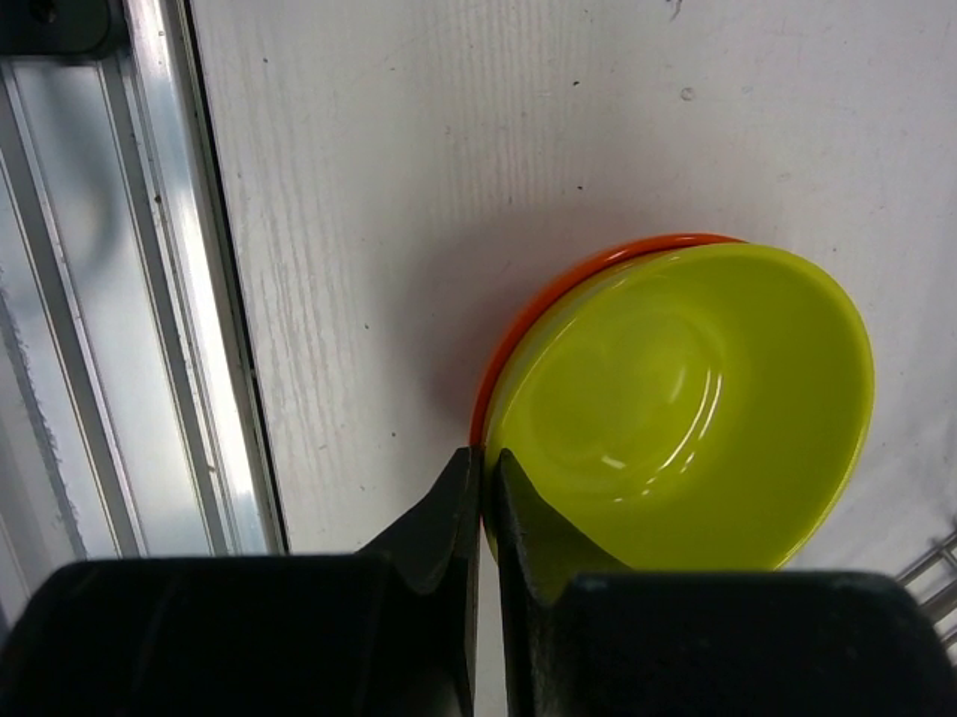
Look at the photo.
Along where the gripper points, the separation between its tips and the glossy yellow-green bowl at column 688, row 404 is 3.4 centimeters.
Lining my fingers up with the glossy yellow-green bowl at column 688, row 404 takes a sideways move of 6.7 centimeters right.
